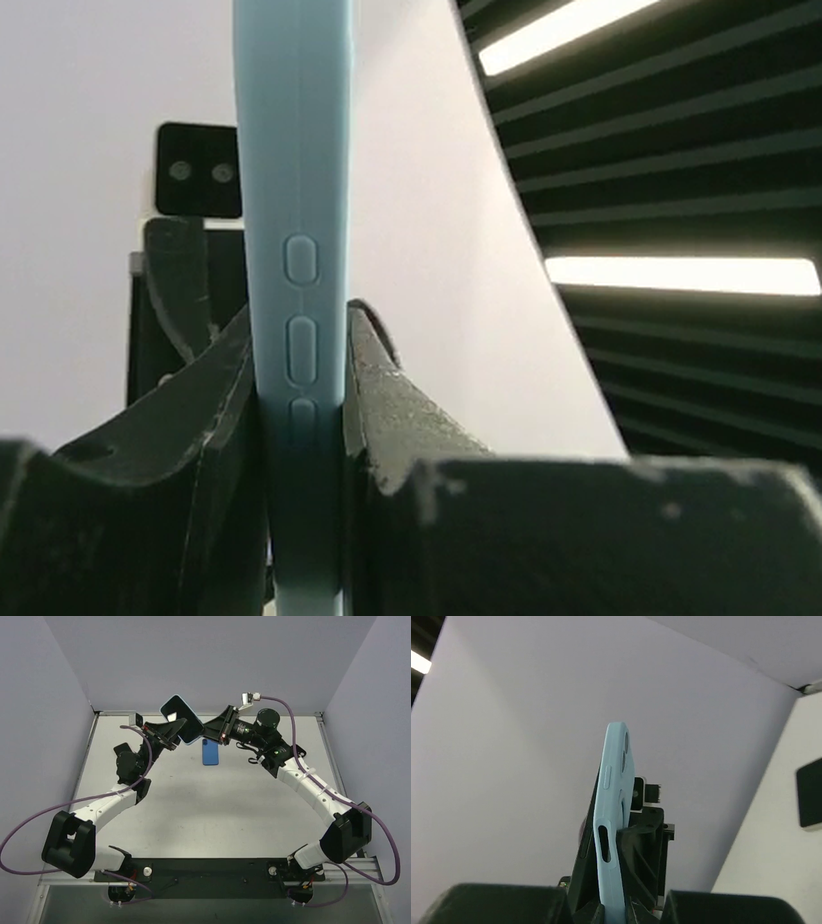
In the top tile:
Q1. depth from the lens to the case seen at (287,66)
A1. I'd estimate 7 cm.

